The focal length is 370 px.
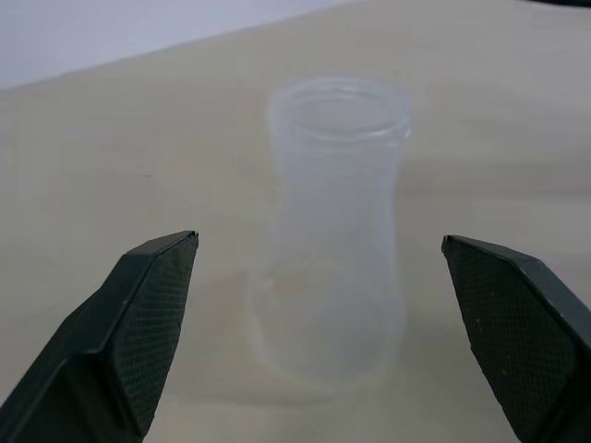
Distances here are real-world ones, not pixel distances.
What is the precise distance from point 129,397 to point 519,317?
0.237 feet

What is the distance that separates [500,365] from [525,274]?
21mm

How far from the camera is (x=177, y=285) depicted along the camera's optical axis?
0.084 metres

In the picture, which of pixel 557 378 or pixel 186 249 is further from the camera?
pixel 186 249

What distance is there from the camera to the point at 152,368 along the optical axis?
0.070m

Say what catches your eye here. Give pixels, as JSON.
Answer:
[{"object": "bottle", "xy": [334, 232]}]

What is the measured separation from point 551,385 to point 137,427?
0.237 ft

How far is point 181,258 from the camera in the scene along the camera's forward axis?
88mm

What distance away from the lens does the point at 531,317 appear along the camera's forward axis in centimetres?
6.5

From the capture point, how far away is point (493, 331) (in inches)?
3.03

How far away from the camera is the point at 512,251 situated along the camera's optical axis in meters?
0.076

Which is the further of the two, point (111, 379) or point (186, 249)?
point (186, 249)

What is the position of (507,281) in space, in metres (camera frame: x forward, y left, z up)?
(0.072, -0.042, -0.012)

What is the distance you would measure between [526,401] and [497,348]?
1.1cm

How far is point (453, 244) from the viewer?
9.5 cm

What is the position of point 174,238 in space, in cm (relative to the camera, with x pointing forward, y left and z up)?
(8.8, 2.9, -0.4)

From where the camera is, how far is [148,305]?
0.221 feet
